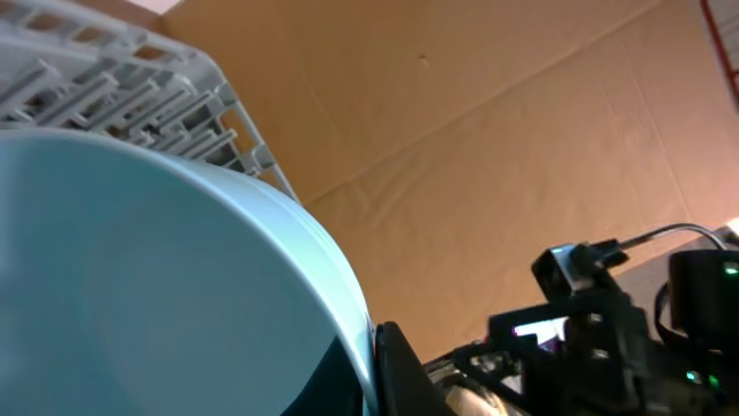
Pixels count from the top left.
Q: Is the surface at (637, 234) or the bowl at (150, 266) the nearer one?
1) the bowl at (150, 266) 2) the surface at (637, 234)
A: 1
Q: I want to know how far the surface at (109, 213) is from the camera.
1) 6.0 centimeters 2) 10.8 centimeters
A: 2
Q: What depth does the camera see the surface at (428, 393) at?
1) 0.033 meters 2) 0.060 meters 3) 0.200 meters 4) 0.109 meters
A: 2
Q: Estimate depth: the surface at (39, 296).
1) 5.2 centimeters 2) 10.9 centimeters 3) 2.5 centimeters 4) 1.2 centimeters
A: 2
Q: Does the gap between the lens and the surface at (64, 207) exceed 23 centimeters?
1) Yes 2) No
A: 2
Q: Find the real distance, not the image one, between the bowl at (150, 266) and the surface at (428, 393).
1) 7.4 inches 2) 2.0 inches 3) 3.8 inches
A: 3
